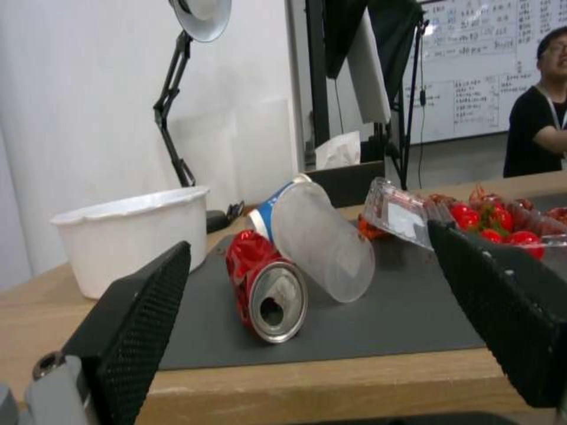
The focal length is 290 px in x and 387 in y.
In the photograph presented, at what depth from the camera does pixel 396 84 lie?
1.308m

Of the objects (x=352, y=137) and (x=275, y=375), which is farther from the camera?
(x=352, y=137)

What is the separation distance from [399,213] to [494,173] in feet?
9.477

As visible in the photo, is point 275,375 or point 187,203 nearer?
point 275,375

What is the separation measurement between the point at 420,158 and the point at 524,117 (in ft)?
3.147

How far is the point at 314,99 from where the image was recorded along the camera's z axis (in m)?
0.951

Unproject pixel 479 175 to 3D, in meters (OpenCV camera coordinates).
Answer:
(1.843, -0.294, 2.661)

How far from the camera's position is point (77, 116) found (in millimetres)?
879

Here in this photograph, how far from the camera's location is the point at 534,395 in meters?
0.071

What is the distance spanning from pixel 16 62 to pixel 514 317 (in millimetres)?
1234

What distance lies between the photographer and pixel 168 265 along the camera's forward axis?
4.01 inches

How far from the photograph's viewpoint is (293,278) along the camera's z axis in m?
0.252

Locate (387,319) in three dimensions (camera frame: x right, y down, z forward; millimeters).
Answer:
(94, 69, 255)

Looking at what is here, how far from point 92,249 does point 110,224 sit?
0.039 meters

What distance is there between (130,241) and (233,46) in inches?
23.06

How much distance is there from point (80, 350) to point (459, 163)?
3116mm

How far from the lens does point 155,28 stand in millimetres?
820

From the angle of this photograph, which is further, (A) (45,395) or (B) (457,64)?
(B) (457,64)

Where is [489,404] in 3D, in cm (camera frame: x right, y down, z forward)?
(13.3, 9.0, 18.2)

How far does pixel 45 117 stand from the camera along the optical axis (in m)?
0.889

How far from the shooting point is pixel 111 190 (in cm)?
90.3

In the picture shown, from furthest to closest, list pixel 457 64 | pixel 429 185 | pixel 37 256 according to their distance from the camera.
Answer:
pixel 429 185 → pixel 457 64 → pixel 37 256

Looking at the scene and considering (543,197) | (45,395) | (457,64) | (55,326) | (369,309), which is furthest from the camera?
(457,64)
